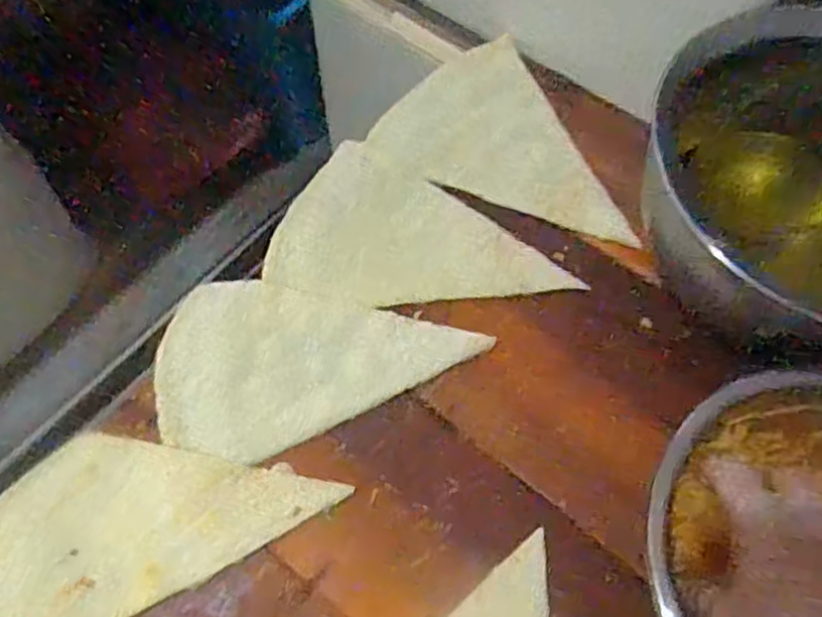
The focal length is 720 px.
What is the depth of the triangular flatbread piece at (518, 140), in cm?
64.2
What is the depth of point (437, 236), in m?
0.592
